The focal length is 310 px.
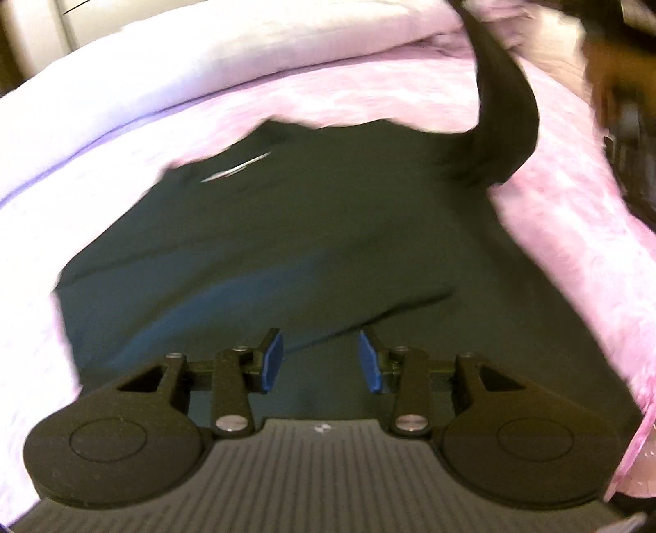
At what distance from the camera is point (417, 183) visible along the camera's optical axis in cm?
34.0

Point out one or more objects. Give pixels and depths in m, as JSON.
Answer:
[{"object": "pink blanket", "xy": [574, 246], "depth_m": 0.316}, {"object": "paler duvet", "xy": [164, 74], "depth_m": 0.372}]

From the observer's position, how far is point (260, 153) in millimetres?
363

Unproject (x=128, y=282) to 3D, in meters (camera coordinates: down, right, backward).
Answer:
(0.010, -0.207, -0.270)

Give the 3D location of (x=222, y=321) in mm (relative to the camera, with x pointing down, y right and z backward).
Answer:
(43, -93, -258)

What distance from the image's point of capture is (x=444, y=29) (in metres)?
0.522

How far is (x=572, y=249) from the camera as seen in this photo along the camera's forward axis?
0.314 meters

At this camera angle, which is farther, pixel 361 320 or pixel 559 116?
pixel 559 116

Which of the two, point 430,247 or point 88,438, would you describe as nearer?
point 88,438

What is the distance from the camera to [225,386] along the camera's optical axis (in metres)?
0.078

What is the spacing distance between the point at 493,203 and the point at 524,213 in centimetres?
5.4

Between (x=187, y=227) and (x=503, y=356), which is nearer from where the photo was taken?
(x=503, y=356)

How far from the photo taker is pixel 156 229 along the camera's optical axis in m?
0.303

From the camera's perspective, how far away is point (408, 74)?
504 millimetres

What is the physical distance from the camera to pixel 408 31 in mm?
498

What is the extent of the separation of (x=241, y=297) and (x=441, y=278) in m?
0.189

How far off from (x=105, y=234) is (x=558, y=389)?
52.9 cm

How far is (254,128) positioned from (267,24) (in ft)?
0.818
